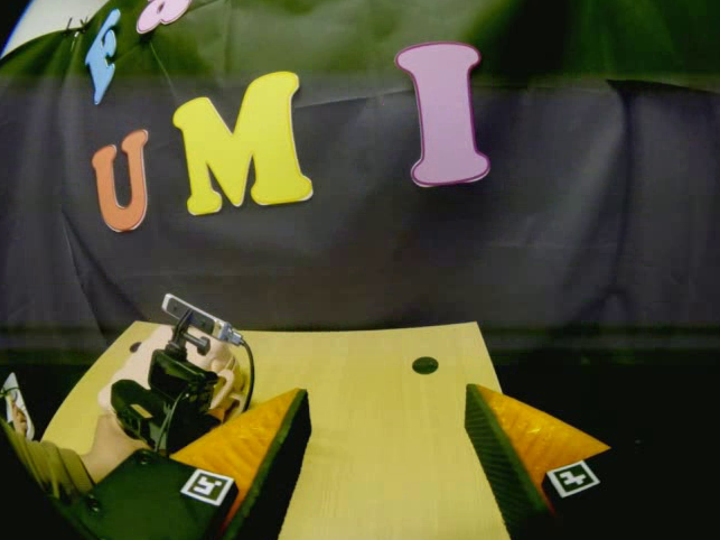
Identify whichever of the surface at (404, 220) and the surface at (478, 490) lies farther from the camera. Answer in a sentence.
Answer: That would be the surface at (404, 220).
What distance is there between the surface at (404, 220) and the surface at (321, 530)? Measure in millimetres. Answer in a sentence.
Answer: I get 668mm.
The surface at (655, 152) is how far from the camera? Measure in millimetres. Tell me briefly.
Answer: 603mm, roughly.
